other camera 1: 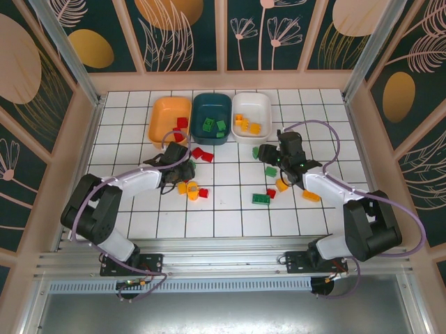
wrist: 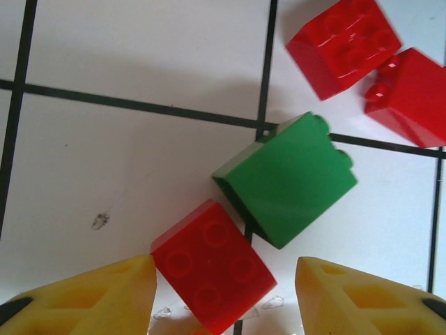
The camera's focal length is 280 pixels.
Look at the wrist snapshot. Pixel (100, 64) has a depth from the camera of 11 centimetres.
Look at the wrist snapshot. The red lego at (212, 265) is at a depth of 10 centimetres.
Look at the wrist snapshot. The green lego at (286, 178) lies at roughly 9 centimetres from the camera.
